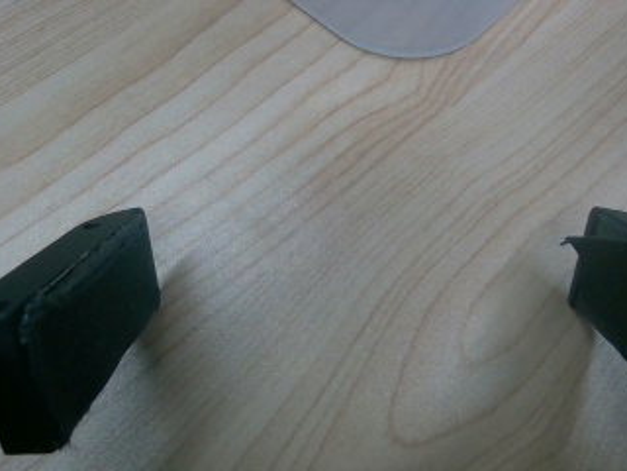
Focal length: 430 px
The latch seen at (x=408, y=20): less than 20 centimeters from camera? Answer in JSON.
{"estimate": true}
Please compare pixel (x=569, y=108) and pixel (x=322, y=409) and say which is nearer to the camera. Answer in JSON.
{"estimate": "pixel (x=322, y=409)"}
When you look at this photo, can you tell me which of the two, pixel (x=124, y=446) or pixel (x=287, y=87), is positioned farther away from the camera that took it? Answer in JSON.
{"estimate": "pixel (x=287, y=87)"}
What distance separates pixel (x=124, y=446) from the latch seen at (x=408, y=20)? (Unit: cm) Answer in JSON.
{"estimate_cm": 13.5}
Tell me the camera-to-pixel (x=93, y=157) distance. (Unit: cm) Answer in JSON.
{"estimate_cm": 11.5}
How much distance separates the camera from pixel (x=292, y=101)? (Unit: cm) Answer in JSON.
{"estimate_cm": 11.9}
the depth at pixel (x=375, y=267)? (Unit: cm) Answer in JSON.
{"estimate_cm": 10.1}
